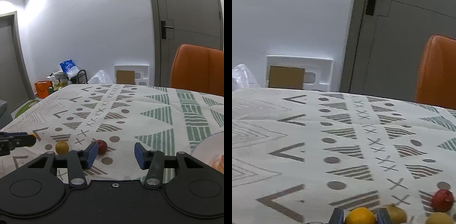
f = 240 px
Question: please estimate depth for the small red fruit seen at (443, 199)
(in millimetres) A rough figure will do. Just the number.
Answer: 214

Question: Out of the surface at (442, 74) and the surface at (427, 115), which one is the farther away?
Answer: surface at (442, 74)

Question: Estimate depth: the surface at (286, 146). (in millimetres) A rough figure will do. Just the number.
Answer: 288

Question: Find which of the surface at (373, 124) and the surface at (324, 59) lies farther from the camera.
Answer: surface at (324, 59)

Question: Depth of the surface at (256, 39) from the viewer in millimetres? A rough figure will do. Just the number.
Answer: 1555

